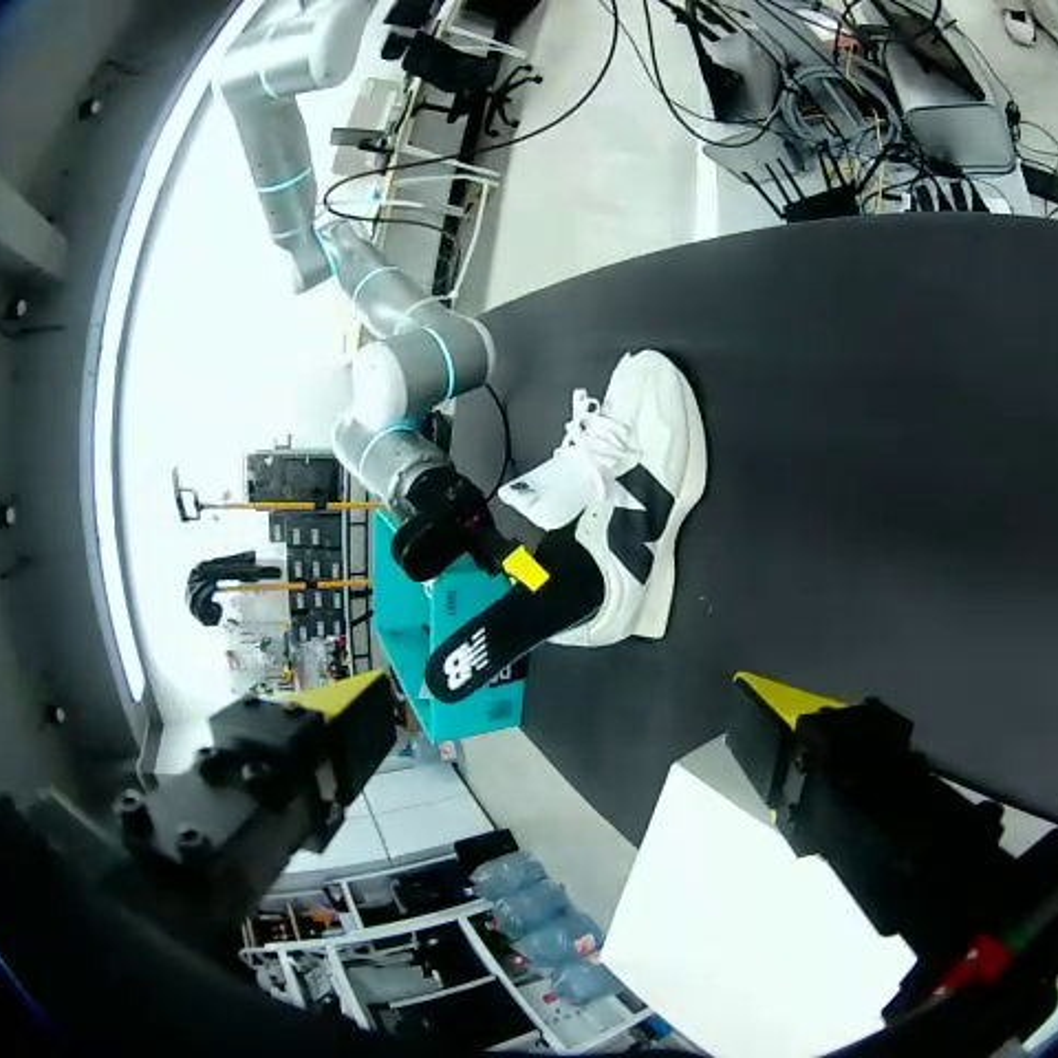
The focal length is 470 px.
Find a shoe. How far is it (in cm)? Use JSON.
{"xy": [624, 472], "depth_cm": 40.5}
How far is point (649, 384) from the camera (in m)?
0.405
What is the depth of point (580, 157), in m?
1.804
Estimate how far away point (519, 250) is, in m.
2.312
